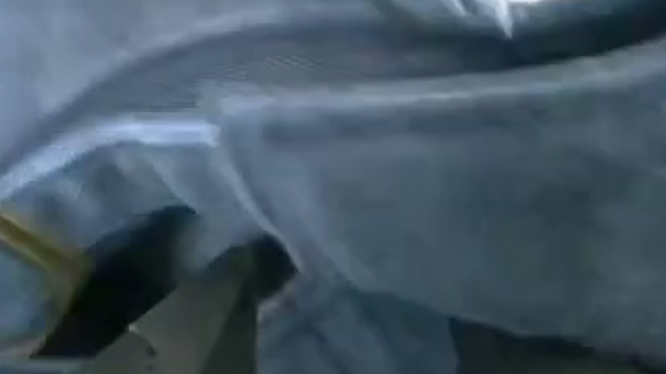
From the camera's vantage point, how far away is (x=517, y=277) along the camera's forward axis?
84 millimetres

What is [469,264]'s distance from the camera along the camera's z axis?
0.087 metres

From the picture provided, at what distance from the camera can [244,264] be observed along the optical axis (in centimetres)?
9.8

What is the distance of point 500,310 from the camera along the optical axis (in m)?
0.085
